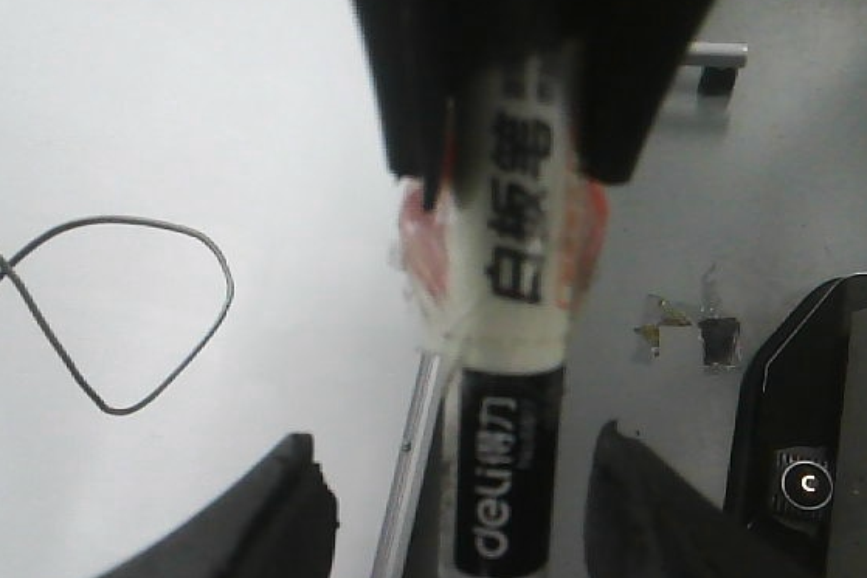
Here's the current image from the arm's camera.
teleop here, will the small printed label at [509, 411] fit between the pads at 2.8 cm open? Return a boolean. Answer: True
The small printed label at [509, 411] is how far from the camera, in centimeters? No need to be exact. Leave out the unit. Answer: 9
